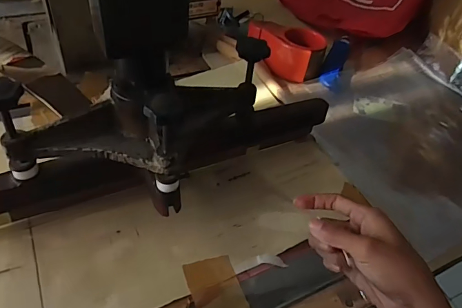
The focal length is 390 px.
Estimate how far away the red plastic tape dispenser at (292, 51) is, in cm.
67.3
